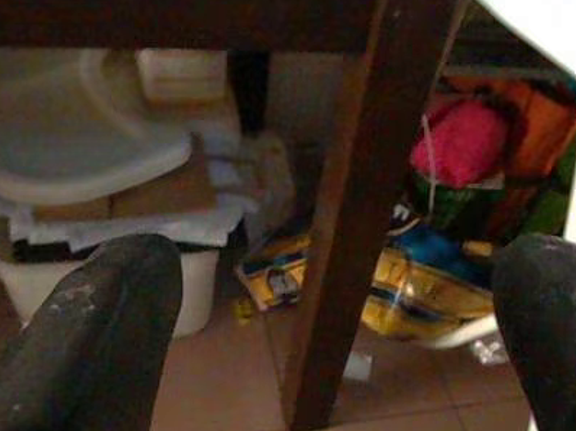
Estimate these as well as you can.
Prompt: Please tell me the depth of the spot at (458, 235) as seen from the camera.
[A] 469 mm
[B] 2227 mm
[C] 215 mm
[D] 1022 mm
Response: D

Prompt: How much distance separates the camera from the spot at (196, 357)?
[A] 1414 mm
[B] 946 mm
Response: B

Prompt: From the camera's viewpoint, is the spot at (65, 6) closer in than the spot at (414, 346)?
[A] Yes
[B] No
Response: A

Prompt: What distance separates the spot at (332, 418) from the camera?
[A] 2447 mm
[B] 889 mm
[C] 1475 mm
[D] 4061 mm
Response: B

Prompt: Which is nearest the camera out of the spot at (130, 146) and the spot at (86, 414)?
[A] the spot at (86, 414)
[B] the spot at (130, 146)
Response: A

